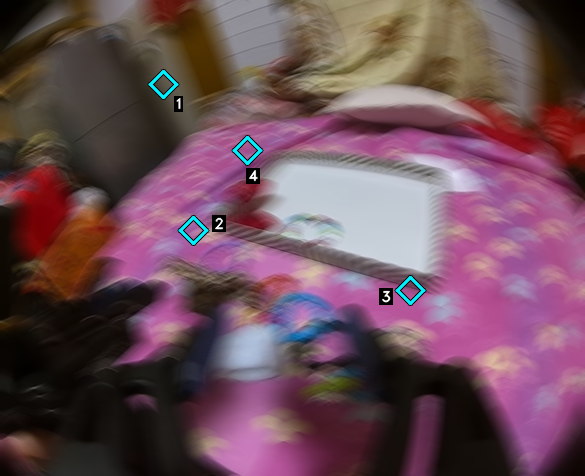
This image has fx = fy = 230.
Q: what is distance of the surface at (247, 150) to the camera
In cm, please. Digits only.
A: 60.7
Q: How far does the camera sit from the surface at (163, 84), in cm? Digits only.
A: 116.5
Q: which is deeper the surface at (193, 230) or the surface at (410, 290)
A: surface at (193, 230)
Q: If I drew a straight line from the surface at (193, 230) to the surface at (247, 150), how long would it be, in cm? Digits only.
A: 33.1
